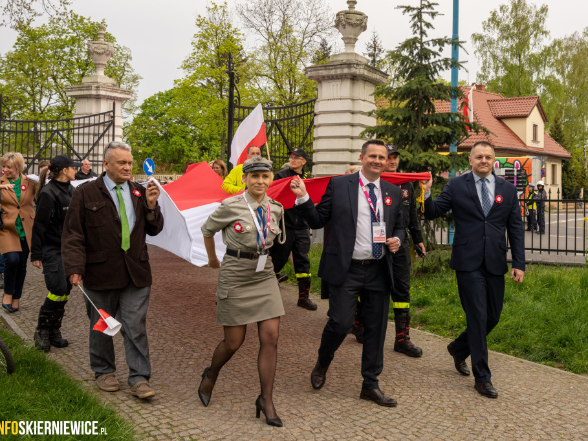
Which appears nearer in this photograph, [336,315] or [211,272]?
[336,315]

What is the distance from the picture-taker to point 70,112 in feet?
115

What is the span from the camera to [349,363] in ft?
19.5

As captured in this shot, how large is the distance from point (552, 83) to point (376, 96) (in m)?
44.1

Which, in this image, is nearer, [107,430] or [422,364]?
[107,430]

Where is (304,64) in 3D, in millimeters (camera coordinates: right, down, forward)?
(543, -8208, 30846)

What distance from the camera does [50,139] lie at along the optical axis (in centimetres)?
1635

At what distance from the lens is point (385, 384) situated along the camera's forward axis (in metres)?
5.34

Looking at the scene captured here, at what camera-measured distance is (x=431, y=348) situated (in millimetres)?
6576

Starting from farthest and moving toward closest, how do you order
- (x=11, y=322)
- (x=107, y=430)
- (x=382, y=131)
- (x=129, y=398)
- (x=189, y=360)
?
1. (x=382, y=131)
2. (x=11, y=322)
3. (x=189, y=360)
4. (x=129, y=398)
5. (x=107, y=430)

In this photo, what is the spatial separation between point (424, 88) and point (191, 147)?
49.9 meters

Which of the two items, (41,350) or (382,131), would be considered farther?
(382,131)

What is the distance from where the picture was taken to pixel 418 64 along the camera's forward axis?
10180 millimetres

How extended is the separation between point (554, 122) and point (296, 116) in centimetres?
4487

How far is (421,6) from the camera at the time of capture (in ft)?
32.9

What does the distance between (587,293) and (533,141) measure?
1684 inches

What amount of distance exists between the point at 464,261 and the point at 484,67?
161 ft

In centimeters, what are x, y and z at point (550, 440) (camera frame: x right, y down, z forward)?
(186, 160, 427)

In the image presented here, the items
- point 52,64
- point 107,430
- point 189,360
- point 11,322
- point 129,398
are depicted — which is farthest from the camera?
point 52,64

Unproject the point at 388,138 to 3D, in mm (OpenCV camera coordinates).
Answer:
(1709, -1481, 10632)

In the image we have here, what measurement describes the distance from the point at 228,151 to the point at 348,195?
10266 mm

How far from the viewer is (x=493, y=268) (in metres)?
5.28

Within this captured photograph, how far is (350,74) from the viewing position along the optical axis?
12692 millimetres
